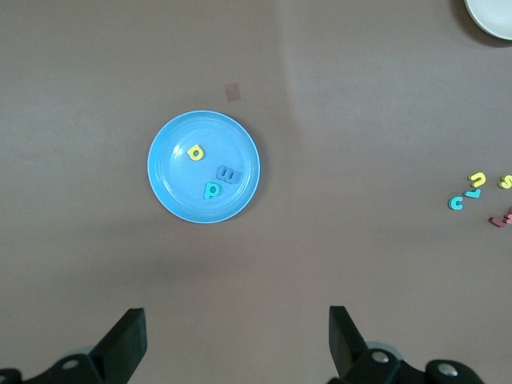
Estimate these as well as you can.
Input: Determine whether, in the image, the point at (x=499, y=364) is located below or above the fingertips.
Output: below
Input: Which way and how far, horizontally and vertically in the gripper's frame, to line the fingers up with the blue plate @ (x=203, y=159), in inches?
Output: 3.5 in to the left; 3.6 in up
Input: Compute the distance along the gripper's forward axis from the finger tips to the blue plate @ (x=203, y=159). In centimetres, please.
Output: 40.6 cm
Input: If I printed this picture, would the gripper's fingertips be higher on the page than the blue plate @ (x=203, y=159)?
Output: no
